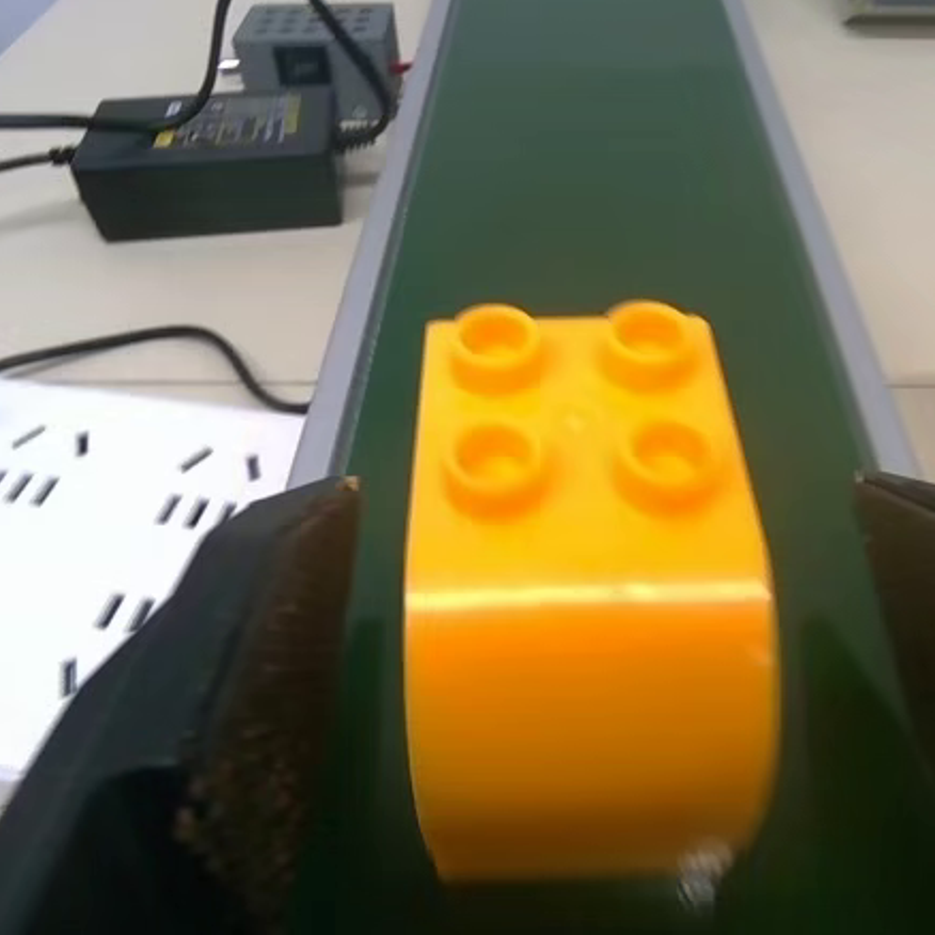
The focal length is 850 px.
wondering how long the orange block is
Report lengths in m. The longest side of the orange block is approximately 0.061 m.
Can you estimate how wide the orange block actually is? Report lengths in m. The orange block is approximately 0.033 m in width.
Compute the norm of the vector from the conveyor to the orange block. Report lengths in m. Going straight from the conveyor to the orange block covers 0.160 m.
Tell me the distance from the viewpoint to the orange block. Report lengths in m. The scene depth at the orange block is 0.077 m.
